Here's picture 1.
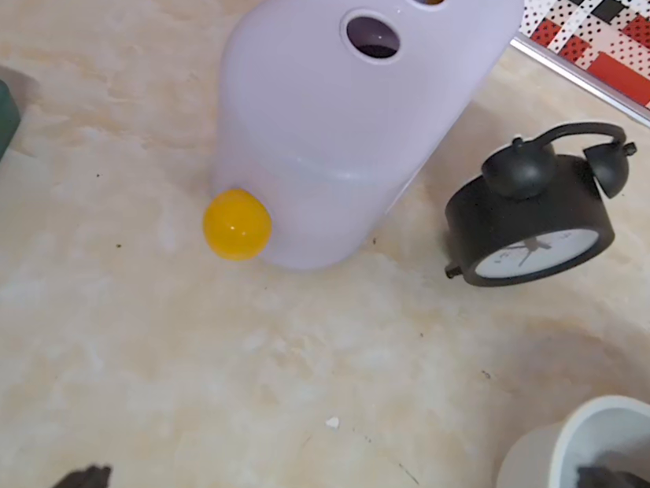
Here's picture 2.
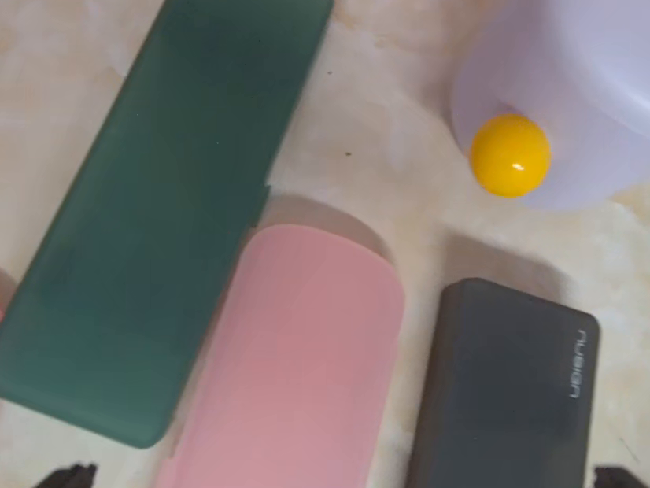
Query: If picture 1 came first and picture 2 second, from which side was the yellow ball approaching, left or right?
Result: left
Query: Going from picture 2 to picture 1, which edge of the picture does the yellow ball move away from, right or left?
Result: right
